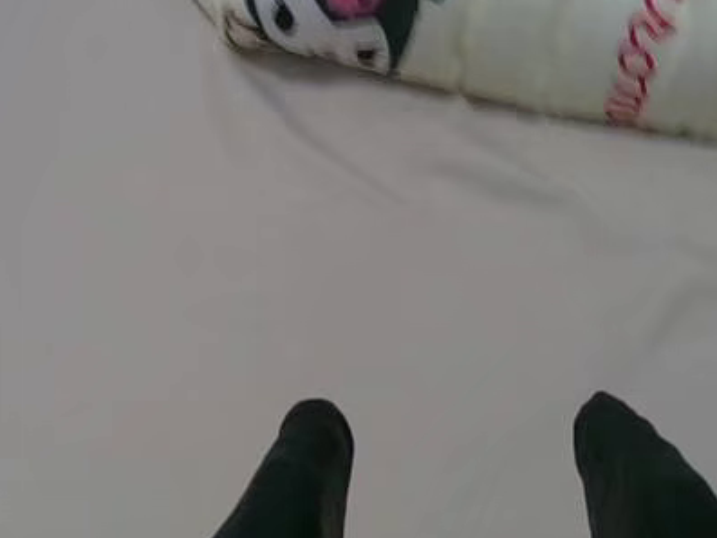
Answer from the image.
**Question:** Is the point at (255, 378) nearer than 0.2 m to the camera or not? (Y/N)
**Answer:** N

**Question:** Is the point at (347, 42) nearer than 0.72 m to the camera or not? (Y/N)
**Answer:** Y

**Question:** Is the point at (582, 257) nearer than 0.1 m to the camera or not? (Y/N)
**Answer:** N

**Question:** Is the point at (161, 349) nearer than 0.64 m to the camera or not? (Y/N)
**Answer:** Y

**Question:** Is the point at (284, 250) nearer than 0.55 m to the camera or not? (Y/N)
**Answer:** Y

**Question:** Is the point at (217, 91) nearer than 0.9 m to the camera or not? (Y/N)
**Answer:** Y

